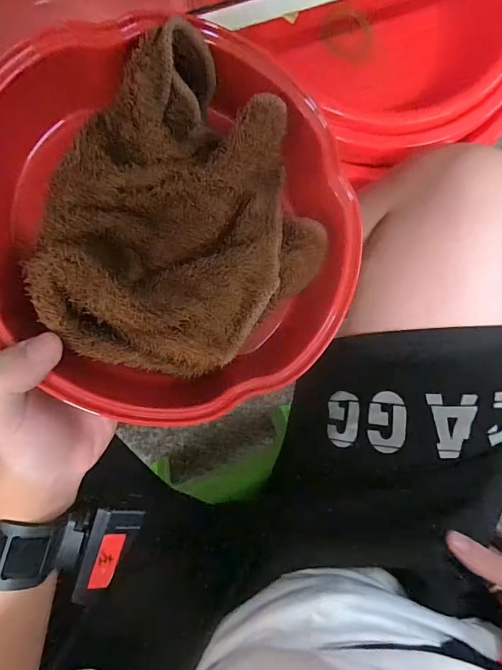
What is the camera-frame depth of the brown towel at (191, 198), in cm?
20.6
